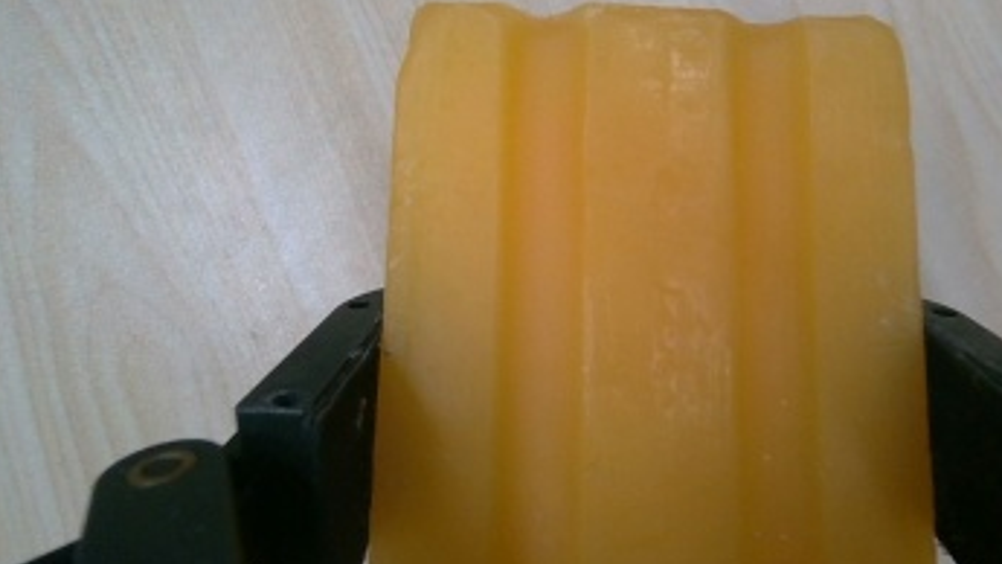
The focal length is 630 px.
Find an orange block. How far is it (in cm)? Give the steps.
Location: (646, 321)
Endpoints: (384, 313), (919, 313)
Size in pixels = 919 - 384 = 535 px
Physical size: about 6.6 cm
Depth = focal length * physical size / size in pixels = 630 * 6.6 / 535 = 7.8 cm
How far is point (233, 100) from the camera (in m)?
0.144
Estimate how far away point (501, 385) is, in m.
0.075
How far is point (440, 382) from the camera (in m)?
0.075
